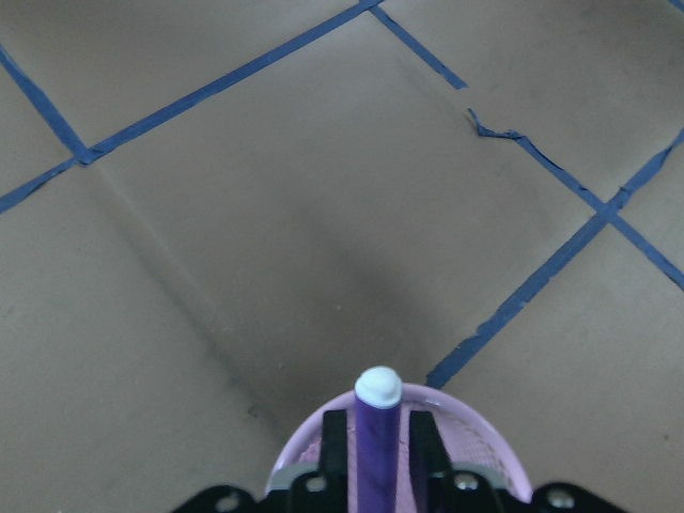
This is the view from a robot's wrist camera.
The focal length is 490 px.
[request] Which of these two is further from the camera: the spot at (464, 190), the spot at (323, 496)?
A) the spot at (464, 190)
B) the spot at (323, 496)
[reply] A
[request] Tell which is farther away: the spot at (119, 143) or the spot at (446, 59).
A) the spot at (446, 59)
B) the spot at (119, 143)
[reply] A
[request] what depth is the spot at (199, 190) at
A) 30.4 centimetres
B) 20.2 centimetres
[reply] A
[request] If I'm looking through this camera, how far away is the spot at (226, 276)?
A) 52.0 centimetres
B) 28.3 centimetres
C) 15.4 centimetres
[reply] B
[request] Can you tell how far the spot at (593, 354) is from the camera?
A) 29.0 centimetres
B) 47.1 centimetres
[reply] A
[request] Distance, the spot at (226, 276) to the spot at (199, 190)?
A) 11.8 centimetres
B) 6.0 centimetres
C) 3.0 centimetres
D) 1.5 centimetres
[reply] B
